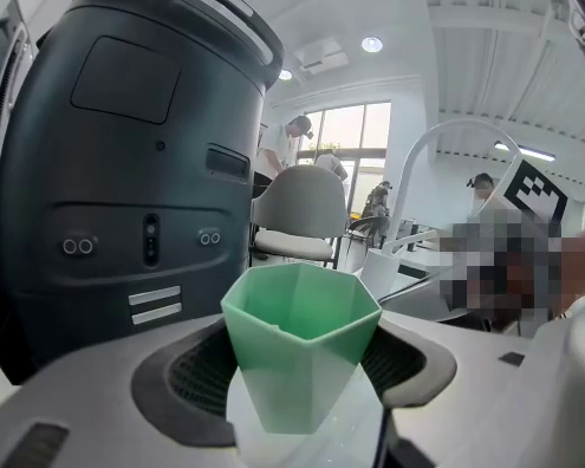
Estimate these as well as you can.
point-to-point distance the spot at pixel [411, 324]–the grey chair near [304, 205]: 603mm
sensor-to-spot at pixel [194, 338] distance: 72mm
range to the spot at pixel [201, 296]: 358mm
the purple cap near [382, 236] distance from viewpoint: no purple cap in this image
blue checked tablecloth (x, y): not visible
